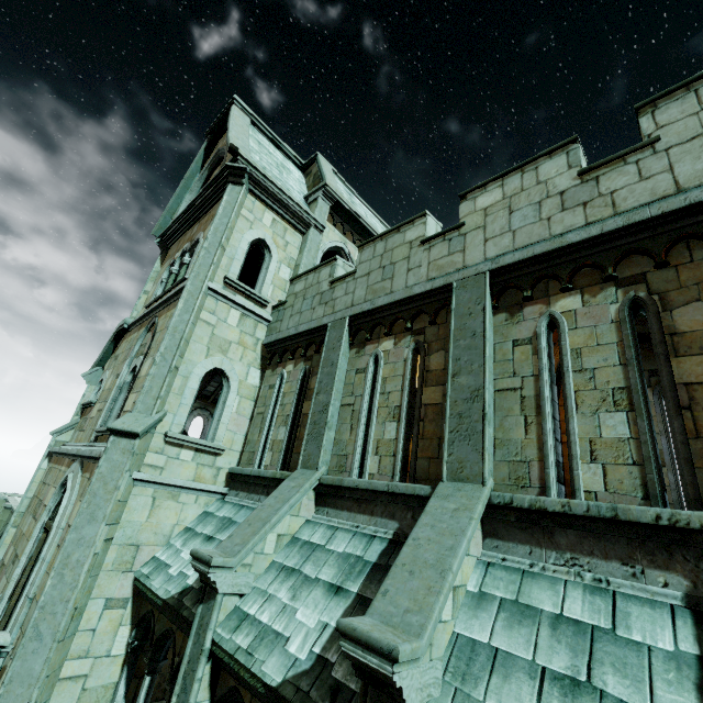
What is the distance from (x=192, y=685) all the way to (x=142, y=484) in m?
4.06

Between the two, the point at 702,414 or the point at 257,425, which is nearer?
the point at 702,414

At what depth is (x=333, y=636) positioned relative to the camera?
412 cm

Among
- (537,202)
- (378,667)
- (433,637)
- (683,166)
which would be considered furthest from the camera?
(537,202)

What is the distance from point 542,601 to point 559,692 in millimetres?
744

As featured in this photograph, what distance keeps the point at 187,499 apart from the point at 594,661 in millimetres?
7873

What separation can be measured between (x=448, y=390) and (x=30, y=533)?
39.2ft

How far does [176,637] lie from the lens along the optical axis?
589 cm

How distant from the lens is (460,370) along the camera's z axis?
538 cm

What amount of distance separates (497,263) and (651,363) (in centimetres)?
386

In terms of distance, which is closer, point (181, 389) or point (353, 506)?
point (353, 506)

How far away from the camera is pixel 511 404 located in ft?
16.1

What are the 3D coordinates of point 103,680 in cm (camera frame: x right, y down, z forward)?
(-463, 615, 657)

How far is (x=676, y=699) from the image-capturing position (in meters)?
2.55

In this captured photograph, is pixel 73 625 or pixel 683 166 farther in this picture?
pixel 73 625

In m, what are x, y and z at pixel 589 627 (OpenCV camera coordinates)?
(2.14, 2.49, 3.16)

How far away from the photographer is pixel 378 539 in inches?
204

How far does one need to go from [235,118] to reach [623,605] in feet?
51.3

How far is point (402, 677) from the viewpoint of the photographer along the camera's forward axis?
9.37ft

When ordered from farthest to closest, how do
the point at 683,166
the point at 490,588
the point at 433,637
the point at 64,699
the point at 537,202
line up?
1. the point at 64,699
2. the point at 537,202
3. the point at 683,166
4. the point at 490,588
5. the point at 433,637

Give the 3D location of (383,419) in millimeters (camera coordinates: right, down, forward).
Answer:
(586, 1221, 6355)

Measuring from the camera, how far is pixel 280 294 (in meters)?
11.2

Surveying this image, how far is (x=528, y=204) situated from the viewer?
583 cm
